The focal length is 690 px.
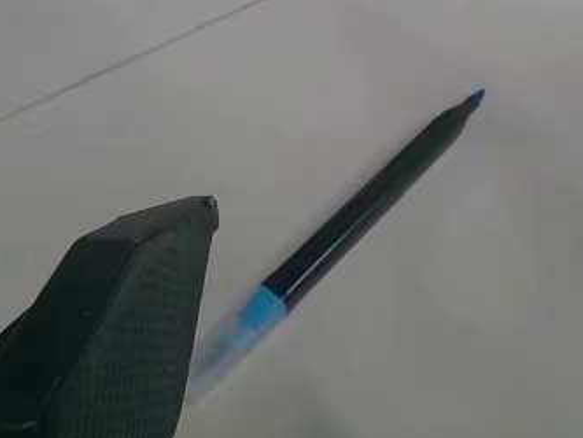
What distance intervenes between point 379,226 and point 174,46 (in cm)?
11.1

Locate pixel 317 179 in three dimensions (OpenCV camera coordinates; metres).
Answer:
(0.009, -0.013, 0.219)

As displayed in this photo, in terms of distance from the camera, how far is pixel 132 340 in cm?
7.5

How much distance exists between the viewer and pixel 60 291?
0.072 m

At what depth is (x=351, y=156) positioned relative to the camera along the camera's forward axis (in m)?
0.222

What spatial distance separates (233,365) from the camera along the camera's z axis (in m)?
0.187

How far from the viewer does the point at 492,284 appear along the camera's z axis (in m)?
0.188

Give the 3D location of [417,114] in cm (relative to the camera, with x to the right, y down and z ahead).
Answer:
(4.2, -3.5, 22.8)

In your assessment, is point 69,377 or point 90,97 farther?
point 90,97

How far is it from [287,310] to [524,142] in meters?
0.093

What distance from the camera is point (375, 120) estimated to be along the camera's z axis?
0.229m

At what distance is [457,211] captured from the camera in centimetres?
20.5

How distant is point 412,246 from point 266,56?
0.095 m

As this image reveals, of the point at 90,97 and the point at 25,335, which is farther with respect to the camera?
the point at 90,97

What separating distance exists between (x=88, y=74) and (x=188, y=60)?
36mm

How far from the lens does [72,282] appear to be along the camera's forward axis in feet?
0.238

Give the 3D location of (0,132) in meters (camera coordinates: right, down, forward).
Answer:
(-0.097, -0.030, 0.245)

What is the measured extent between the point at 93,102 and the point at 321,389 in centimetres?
13.3

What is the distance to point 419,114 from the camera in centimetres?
22.8

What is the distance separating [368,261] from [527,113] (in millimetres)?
77
